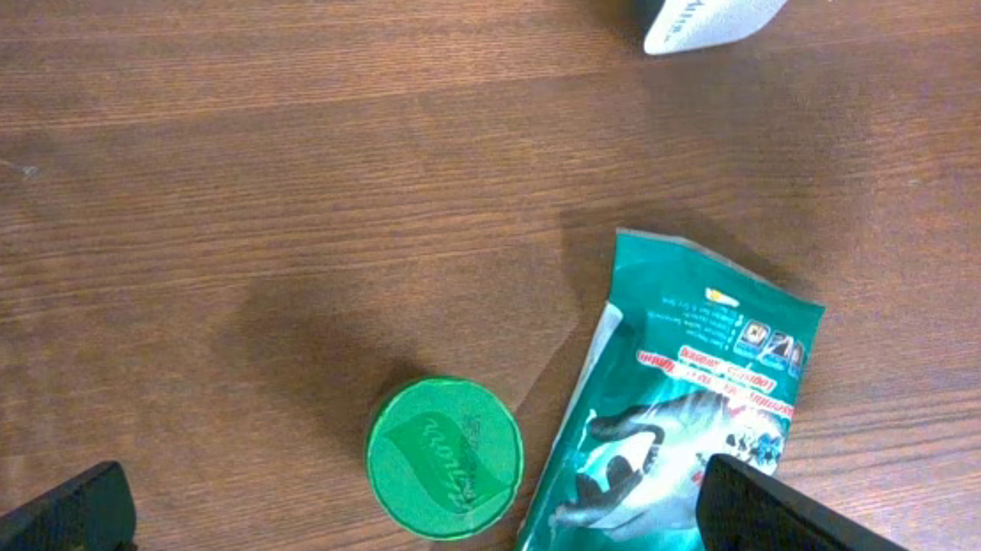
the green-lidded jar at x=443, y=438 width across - 6.6 centimeters.
